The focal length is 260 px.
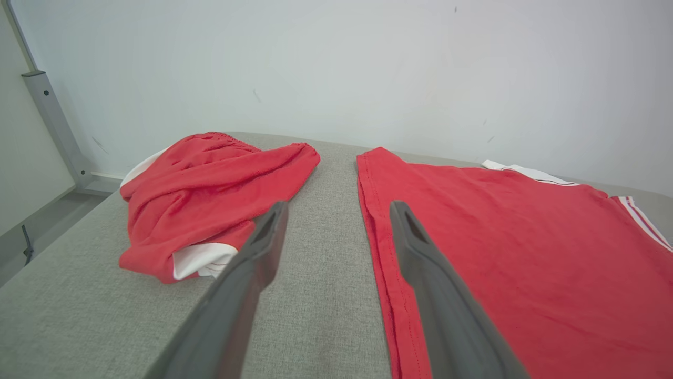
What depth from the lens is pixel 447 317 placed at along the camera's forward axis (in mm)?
62

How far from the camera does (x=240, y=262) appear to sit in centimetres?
7.6

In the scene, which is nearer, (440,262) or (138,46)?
(440,262)

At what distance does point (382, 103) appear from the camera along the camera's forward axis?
58.1 centimetres

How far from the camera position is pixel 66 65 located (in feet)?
1.888

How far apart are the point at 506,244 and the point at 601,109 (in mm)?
578

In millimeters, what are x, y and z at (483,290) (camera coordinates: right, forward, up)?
(129, 217, -94)

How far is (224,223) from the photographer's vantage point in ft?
0.683

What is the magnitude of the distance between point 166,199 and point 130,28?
538mm

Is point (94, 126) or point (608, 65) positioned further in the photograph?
point (94, 126)

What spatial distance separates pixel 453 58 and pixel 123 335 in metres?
0.642

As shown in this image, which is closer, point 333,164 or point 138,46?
point 333,164

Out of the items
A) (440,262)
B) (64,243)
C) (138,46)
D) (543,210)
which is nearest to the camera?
(440,262)

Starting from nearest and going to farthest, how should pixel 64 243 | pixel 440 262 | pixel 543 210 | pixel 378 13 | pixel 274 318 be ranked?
1. pixel 440 262
2. pixel 274 318
3. pixel 64 243
4. pixel 543 210
5. pixel 378 13

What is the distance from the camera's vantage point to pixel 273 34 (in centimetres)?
52.0

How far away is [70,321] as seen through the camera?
17.5cm

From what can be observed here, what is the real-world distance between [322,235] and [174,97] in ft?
1.859

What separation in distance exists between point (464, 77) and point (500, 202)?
0.341 m

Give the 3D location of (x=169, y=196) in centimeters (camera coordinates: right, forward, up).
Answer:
(-14.8, 22.7, -1.3)

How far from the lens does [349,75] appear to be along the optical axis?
0.553m

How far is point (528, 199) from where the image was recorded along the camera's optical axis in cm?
34.6

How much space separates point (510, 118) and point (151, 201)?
27.32 inches

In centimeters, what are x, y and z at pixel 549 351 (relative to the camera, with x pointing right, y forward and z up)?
(16.4, 18.4, -12.9)
